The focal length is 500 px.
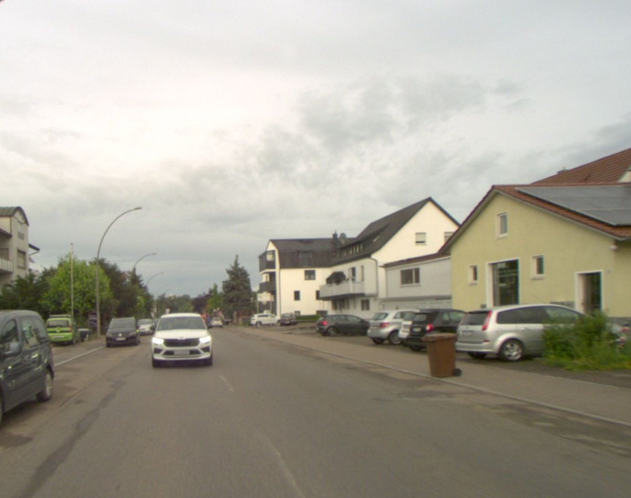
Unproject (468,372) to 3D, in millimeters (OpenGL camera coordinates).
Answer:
(3597, -3173, -13679)

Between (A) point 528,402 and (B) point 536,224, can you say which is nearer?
(A) point 528,402

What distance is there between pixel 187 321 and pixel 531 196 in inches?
540

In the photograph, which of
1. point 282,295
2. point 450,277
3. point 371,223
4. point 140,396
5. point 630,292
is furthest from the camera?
point 282,295

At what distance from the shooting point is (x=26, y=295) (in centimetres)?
3770

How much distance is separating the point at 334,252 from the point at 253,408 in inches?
2549

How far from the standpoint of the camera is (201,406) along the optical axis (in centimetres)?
822

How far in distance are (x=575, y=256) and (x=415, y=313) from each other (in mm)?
5416

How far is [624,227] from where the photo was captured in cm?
1866

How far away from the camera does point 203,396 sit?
9.23m

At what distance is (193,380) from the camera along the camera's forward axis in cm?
1189

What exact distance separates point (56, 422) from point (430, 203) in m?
49.8

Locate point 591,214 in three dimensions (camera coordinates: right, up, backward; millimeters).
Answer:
(8558, 914, -19817)

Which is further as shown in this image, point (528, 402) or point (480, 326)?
point (480, 326)

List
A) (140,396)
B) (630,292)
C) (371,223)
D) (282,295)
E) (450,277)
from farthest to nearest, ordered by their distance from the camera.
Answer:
(282,295) → (371,223) → (450,277) → (630,292) → (140,396)

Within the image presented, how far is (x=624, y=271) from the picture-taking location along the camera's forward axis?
1866 centimetres

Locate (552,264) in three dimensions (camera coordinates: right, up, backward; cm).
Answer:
(807, -76, -2115)

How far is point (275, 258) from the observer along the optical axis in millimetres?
72868

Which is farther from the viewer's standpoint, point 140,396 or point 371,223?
point 371,223

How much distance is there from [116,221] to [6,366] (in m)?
31.9

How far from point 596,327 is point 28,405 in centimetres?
1349

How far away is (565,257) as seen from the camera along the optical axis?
67.6ft

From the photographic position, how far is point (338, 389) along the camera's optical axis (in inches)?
420
